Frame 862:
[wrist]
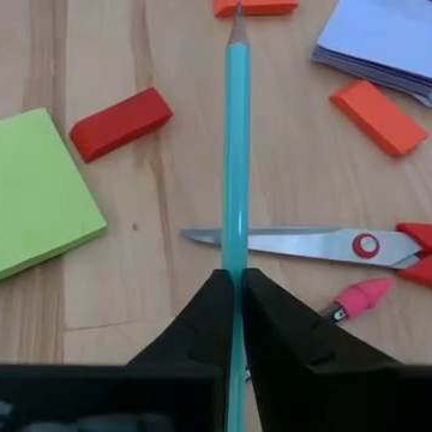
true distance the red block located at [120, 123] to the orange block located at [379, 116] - 5.2 inches.
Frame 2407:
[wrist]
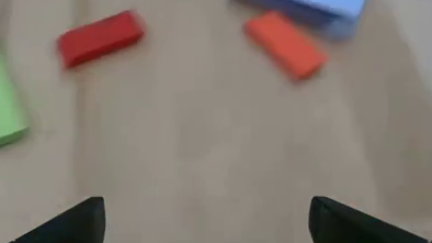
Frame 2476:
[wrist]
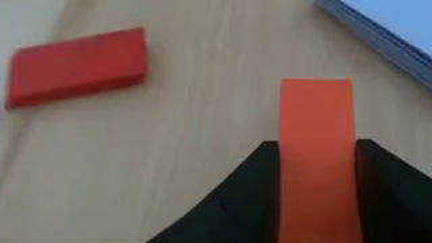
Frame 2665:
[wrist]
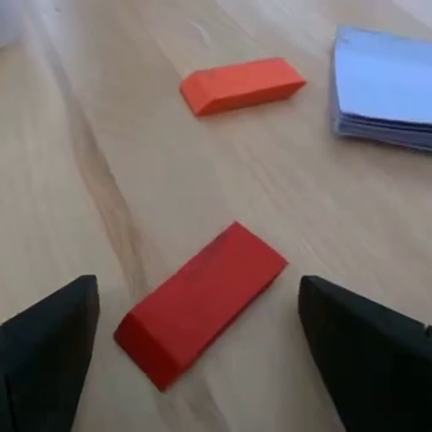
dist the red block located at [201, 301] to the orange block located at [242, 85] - 3.9 inches.
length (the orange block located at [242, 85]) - 2.0 inches.
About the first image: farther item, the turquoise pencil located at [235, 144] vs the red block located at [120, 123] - The red block.
